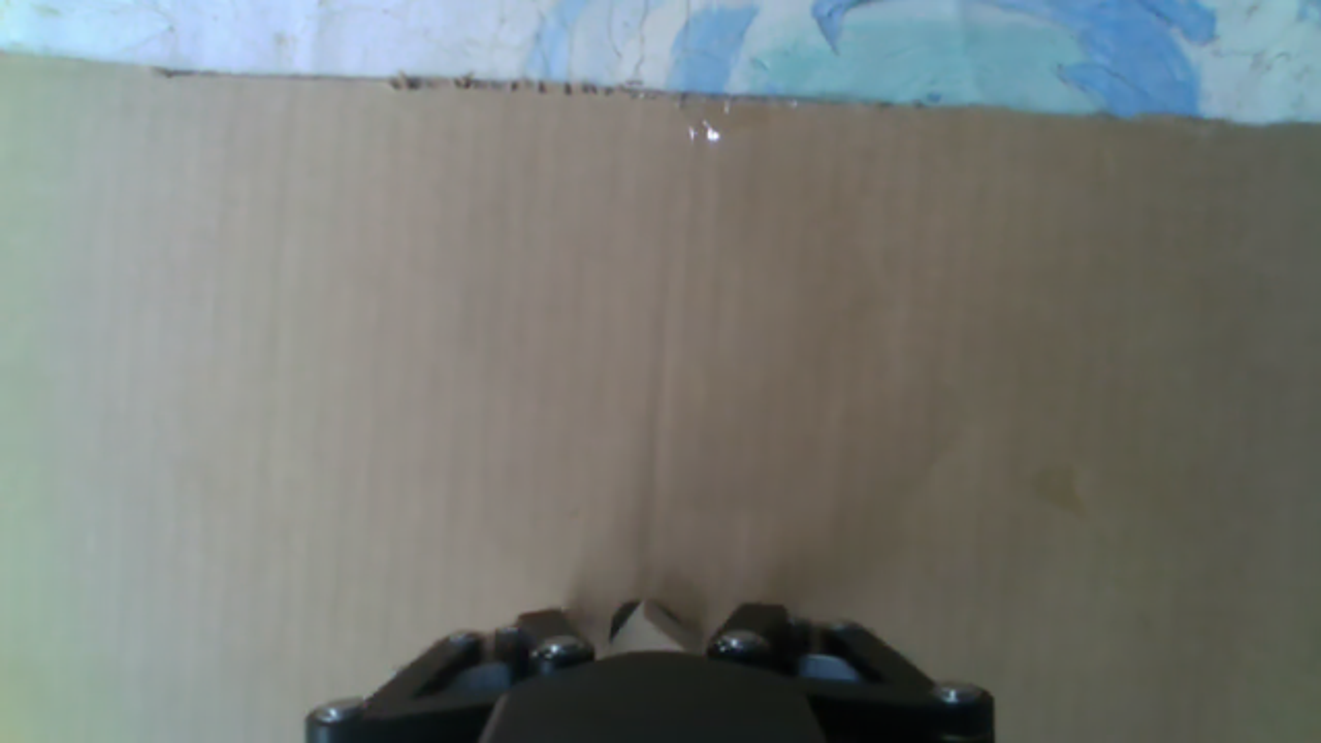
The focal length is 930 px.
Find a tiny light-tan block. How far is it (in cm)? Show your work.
Location: (659, 618)
Edges: (610, 629), (691, 626)
Apparent size = sqrt((691 - 610)**2 + (629 - 626)**2) = 81 px
Real size ~ 2.3 cm
Depth = focal length * real size / apparent size = 930 * 2.3 / 81 = 26.4 cm
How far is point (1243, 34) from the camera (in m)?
0.261
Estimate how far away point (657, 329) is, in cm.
26.6
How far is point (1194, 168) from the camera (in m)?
0.260
